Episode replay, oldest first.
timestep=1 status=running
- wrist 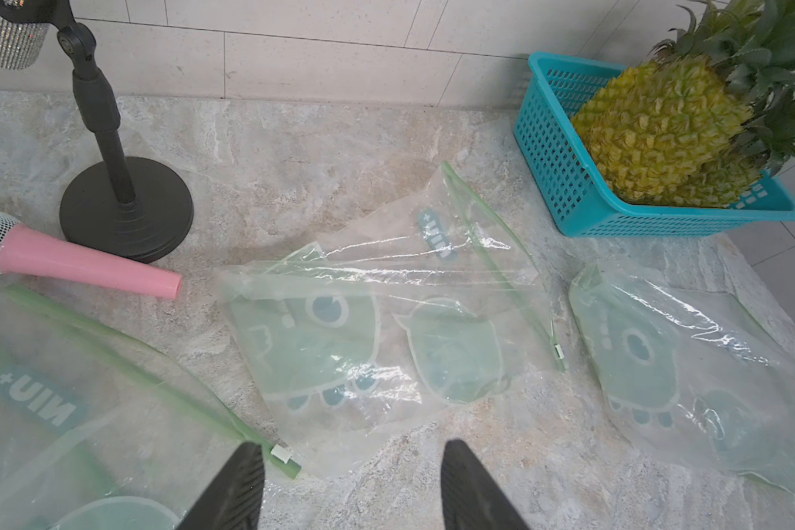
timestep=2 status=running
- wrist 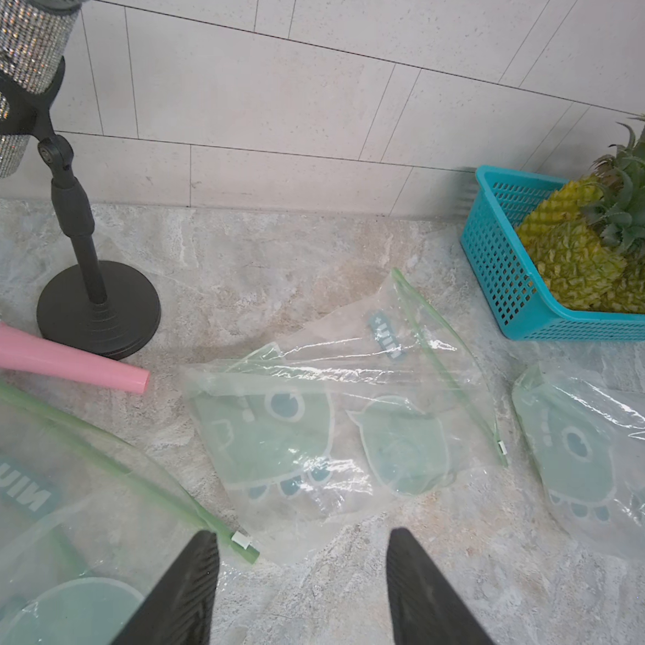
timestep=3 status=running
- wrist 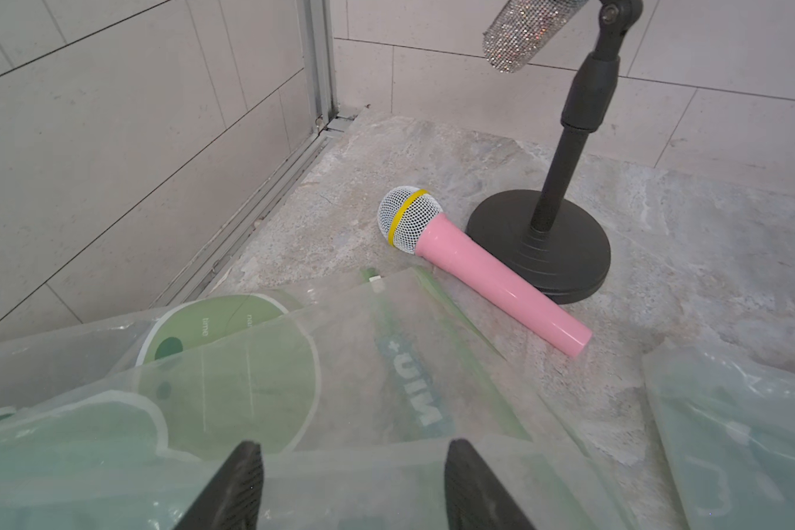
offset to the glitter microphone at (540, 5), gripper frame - Right 11.4 centimeters / up 9.4 centimeters / forward 21.2 centimeters
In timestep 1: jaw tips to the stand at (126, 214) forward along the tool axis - 26.5 centimeters
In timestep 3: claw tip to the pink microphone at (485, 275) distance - 21.1 centimeters
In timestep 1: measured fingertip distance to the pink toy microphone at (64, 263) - 31.8 centimeters
